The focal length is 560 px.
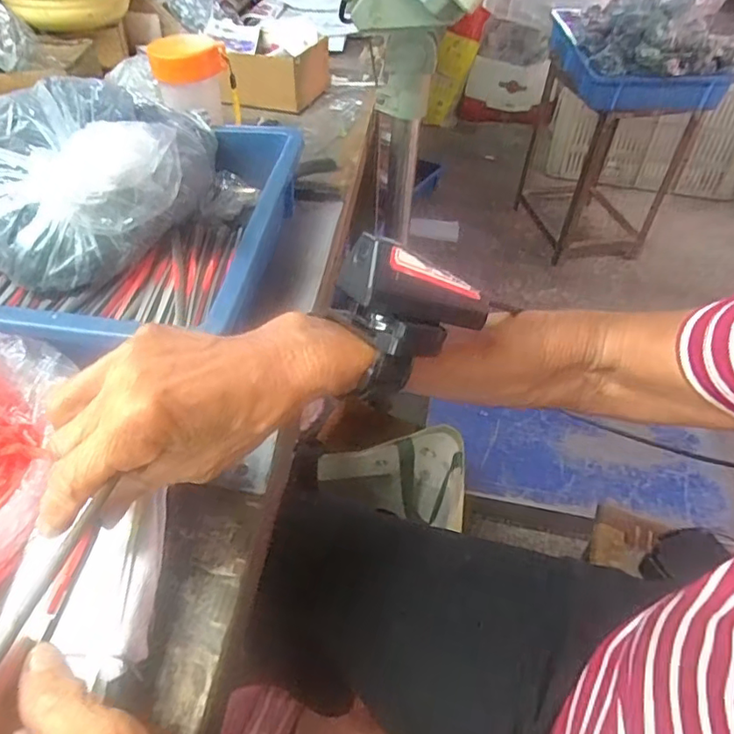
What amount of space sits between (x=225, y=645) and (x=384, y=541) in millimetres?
194

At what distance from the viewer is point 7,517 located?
0.281 metres

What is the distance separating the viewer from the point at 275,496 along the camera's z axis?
345mm

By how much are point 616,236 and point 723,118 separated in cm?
46.9

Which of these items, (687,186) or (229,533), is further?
(687,186)

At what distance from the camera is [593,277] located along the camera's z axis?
1.534 meters

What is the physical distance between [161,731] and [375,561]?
216mm

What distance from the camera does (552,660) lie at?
39.2cm

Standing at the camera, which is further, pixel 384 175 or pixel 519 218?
pixel 519 218

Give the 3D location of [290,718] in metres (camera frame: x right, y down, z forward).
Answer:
(-0.100, 0.446, 0.743)

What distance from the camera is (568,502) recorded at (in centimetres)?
95.7

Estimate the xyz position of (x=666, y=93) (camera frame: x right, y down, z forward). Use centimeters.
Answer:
(60.8, -56.1, 114.8)

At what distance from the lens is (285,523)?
461mm

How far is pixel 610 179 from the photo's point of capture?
5.919 feet

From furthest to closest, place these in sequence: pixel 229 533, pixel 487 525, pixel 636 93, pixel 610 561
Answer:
pixel 636 93
pixel 487 525
pixel 610 561
pixel 229 533

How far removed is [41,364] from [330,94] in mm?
603

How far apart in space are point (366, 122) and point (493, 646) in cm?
59.6

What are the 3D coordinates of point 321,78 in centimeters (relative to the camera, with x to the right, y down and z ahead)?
(-6.5, -41.5, 76.9)

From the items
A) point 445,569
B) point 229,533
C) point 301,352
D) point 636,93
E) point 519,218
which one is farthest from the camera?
point 519,218

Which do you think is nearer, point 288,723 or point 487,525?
point 288,723

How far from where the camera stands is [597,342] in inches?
12.61

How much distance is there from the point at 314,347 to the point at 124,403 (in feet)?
0.287

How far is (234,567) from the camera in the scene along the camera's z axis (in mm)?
317
